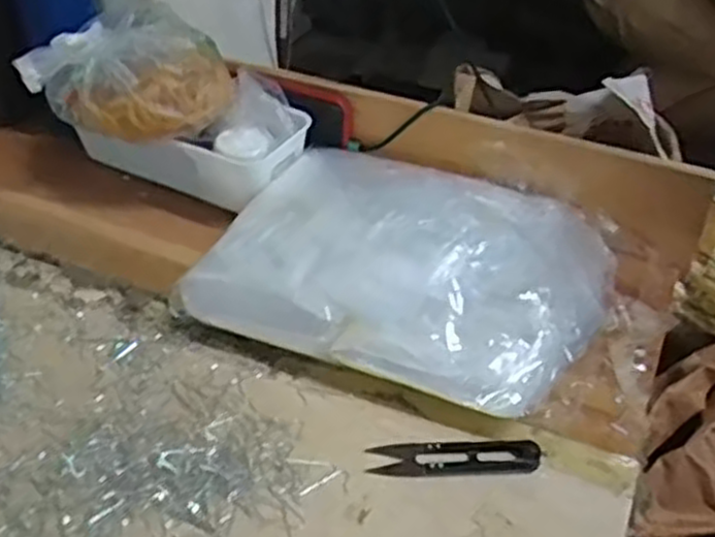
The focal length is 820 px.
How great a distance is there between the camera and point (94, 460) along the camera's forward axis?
48.9 cm

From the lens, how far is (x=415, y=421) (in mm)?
518

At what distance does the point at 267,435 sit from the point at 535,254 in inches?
8.56

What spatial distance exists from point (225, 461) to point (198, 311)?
11.2 centimetres

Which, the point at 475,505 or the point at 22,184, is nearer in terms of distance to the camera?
the point at 475,505

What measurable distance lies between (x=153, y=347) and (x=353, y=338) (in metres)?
0.141

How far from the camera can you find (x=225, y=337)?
0.566m

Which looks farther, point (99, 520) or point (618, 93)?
point (618, 93)

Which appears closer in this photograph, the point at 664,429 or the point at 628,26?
the point at 664,429

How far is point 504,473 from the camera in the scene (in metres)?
0.484

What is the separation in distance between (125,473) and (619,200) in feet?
1.285

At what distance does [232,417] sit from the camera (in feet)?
1.690

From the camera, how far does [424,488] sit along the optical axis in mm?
479

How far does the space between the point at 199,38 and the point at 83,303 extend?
220 mm

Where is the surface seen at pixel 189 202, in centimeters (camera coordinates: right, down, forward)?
(-13.6, -5.3, 66.8)

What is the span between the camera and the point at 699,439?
54.8 cm

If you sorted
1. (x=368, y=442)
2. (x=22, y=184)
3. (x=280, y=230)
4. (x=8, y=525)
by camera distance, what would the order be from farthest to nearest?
(x=22, y=184) > (x=280, y=230) > (x=368, y=442) > (x=8, y=525)

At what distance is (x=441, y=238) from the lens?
56.0 centimetres

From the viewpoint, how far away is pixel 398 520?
1.521 ft

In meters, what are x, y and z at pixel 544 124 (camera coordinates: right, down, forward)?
(0.255, -0.197, 1.108)

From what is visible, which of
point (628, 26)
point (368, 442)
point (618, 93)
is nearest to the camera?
point (368, 442)

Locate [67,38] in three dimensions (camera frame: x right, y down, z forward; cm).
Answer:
(-21.8, -17.3, 62.2)

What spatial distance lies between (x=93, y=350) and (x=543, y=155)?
35.3cm
